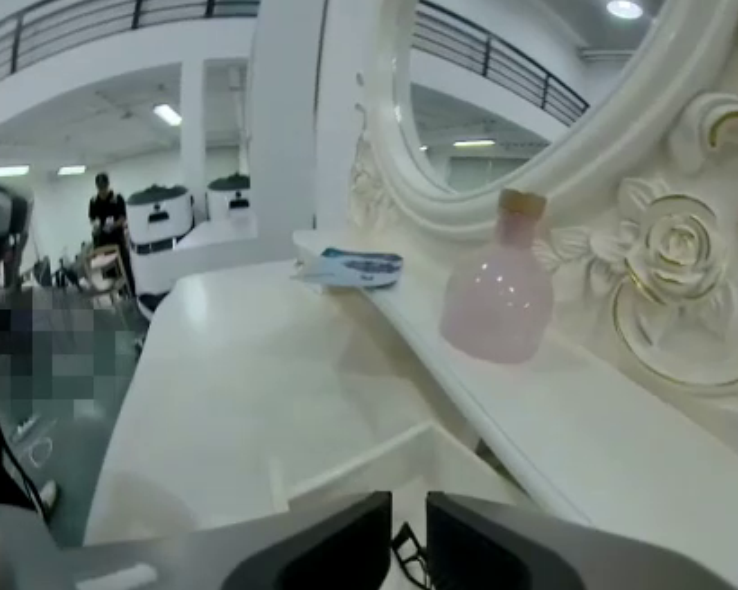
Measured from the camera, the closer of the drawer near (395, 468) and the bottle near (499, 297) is the drawer.
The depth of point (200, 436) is 210 mm.
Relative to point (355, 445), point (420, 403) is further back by 44 mm.
